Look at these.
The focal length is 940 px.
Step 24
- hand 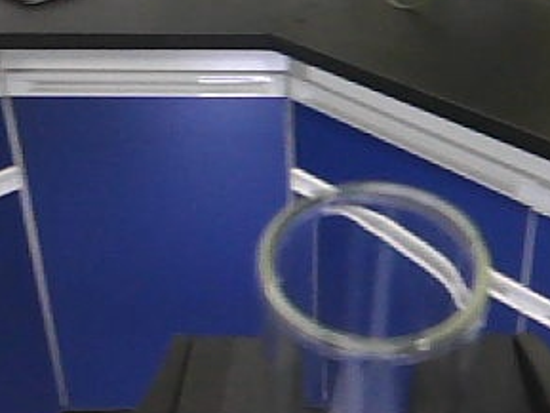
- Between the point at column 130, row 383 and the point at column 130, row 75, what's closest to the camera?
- the point at column 130, row 75
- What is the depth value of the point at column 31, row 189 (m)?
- 1.36 m
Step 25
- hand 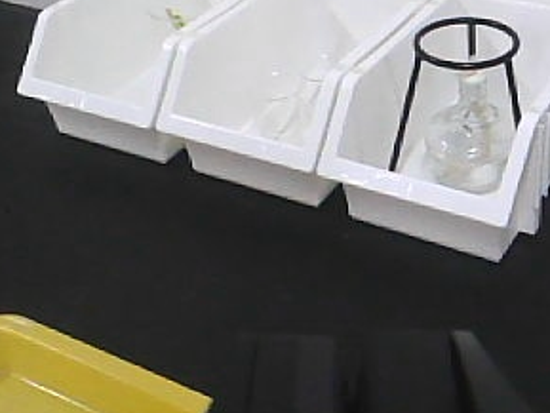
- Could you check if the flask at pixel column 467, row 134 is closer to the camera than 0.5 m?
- no
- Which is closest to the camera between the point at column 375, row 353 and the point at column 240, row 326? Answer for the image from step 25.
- the point at column 375, row 353
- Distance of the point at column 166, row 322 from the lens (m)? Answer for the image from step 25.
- 0.68 m
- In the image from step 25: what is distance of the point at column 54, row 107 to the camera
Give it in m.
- 0.88 m
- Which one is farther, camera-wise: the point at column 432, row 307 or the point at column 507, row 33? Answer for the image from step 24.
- the point at column 507, row 33
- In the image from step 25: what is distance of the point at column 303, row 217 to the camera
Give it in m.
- 0.76 m
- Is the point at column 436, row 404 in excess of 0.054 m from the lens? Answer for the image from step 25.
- yes
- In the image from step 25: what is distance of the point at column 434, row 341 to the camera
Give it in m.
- 0.11 m
